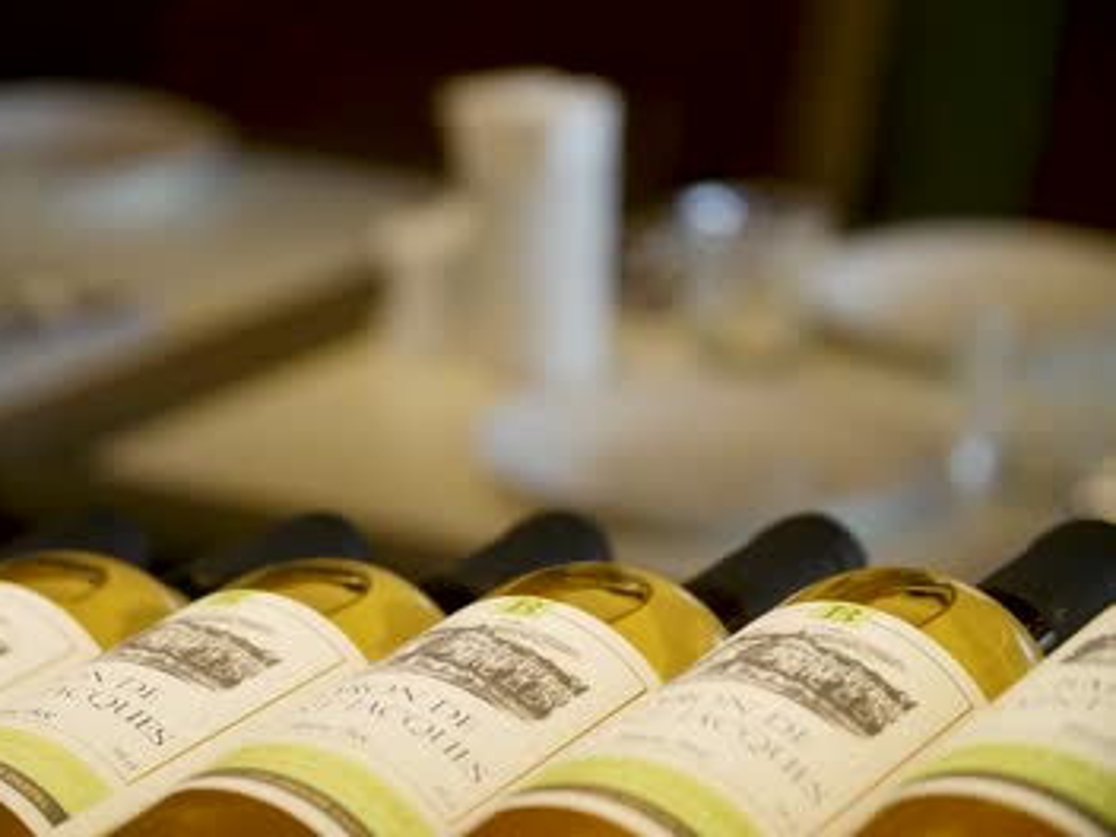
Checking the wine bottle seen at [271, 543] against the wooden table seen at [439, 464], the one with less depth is the wine bottle.
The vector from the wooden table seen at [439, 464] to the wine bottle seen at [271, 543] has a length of 1.012 metres.
